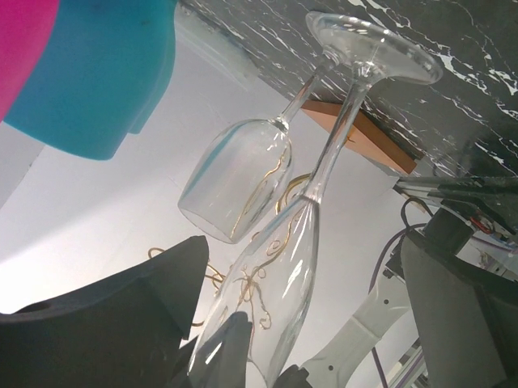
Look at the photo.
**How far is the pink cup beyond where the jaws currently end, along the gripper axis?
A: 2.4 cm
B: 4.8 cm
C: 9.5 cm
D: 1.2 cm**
A

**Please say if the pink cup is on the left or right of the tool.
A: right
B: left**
B

